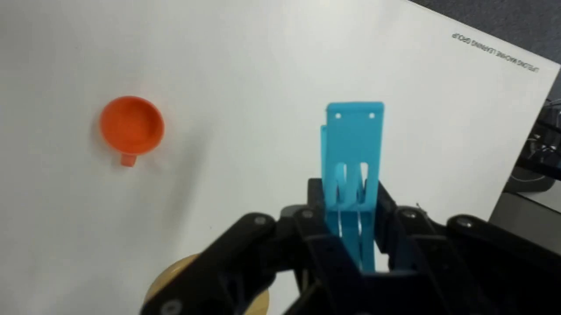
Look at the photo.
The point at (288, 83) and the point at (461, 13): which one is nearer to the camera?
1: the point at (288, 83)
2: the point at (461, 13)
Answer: 1
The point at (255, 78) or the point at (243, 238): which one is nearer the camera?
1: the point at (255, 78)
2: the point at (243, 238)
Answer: 2
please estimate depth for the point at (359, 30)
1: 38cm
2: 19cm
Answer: 1
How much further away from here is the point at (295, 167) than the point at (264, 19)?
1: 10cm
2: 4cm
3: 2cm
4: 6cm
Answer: 4
